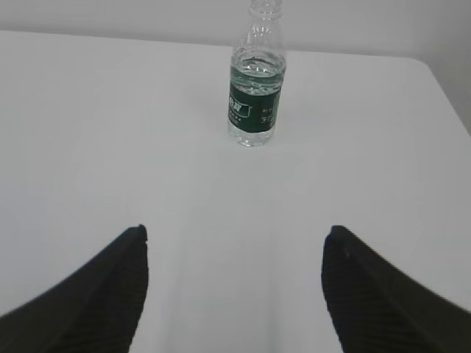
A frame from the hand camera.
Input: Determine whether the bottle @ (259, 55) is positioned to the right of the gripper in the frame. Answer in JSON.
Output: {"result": true}
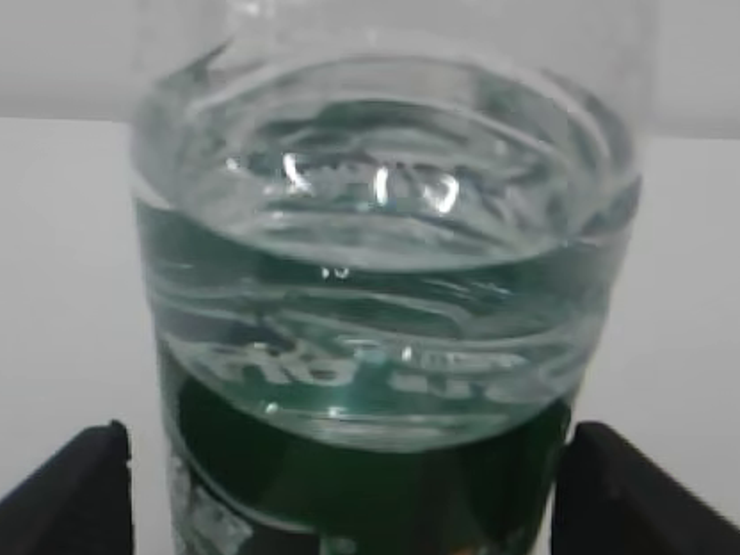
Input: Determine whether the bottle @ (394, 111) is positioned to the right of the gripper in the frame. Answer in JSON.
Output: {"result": true}
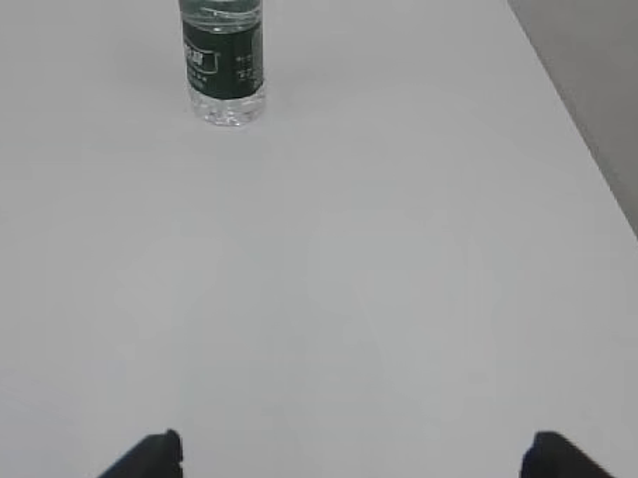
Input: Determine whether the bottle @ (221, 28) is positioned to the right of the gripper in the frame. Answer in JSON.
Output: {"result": false}
